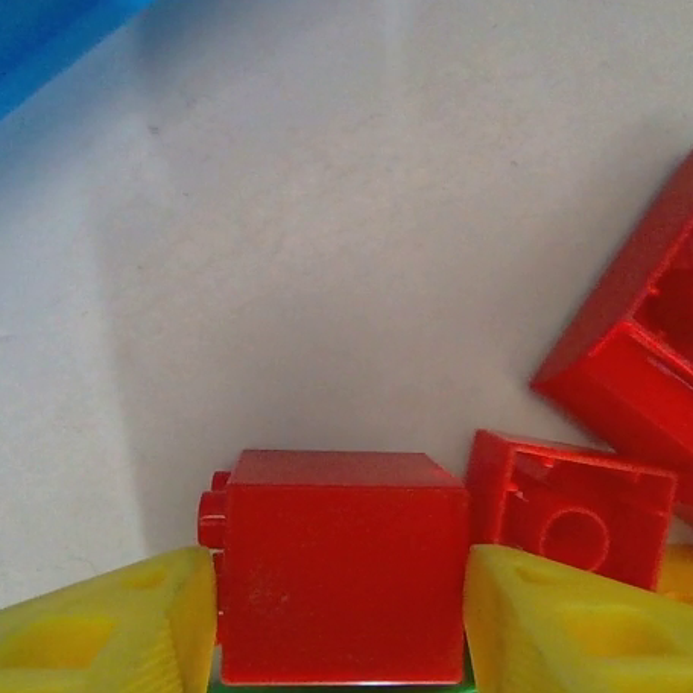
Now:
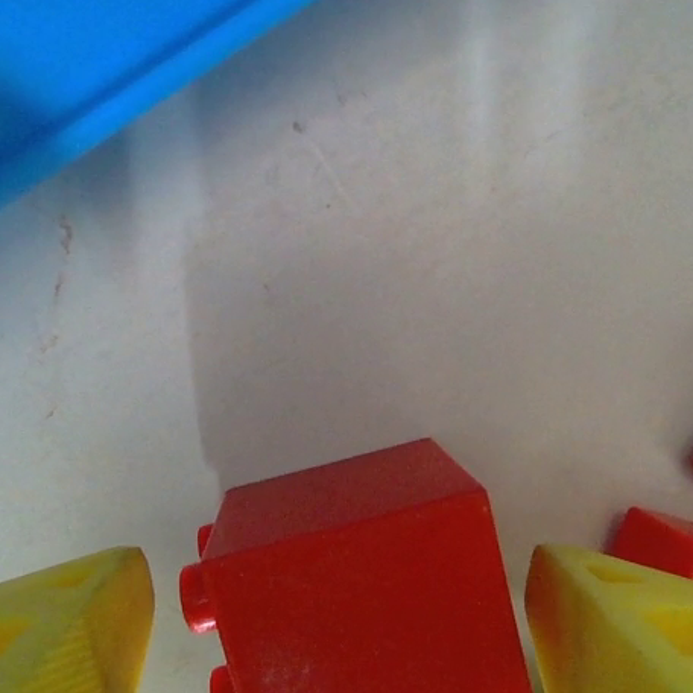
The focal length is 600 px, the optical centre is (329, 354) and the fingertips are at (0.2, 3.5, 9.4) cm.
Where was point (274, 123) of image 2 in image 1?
[133, 129]
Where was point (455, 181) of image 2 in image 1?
[295, 164]
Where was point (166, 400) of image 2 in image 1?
[77, 381]
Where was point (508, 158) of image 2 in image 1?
[339, 139]
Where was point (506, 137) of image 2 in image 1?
[335, 122]
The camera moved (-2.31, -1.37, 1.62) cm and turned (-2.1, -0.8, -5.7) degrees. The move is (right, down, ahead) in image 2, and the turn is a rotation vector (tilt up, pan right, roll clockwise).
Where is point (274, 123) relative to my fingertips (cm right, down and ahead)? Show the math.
Match in image 1: (133, 129)
Lens distortion: small
Corrected for the turn = (133, 129) rotated by (2.1, 0.8, 5.7) degrees = (164, 86)
Disparity in x = 164 - 274 = -110 px
Pixels from centre = 164 - 329 = -165 px
Depth = (focal length × move right - pixels from centre × move ahead) / disparity = (600 × (-2.31) - (-165) × 1.62) / (-110) = (-1386 - (-267.3)) / (-110) = -1118.7 / (-110) = 10.2 cm
Right of the camera = (x - centre x) × depth / focal length = (274 - 329) × 10.2 / 600 = -0.9 cm
Down from the camera = (y - centre y) × depth / focal length = (123 - 354) × 10.2 / 600 = -3.9 cm
From the fingertips = (right, down, depth) - fingertips = (-0.9, -3.9, 10.2) - (0.2, 3.5, 9.4) = (-1.1, -7.4, 0.8) cm
Between the fingers? no
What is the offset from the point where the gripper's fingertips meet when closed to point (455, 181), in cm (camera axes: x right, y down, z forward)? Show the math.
Match in image 1: (295, 164)
Lens distortion: small
Corrected for the turn = (295, 164) rotated by (2.1, 0.8, 5.7) degrees = (323, 138)
Disparity in x = 323 - 455 = -132 px
Pixels from centre = 323 - 329 = -6 px
Depth = (focal length × move right - pixels from centre × move ahead) / disparity = (600 × (-2.31) - (-6) × 1.62) / (-132) = (-1386 - (-9.72)) / (-132) = -1376.28 / (-132) = 10.4 cm
Right of the camera = (x - centre x) × depth / focal length = (455 - 329) × 10.4 / 600 = 2.2 cm
Down from the camera = (y - centre y) × depth / focal length = (181 - 354) × 10.4 / 600 = -3.0 cm
From the fingertips = (right, down, depth) - fingertips = (2.2, -3.0, 10.4) - (0.2, 3.5, 9.4) = (2.0, -6.5, 1.0) cm
Between the fingers? no
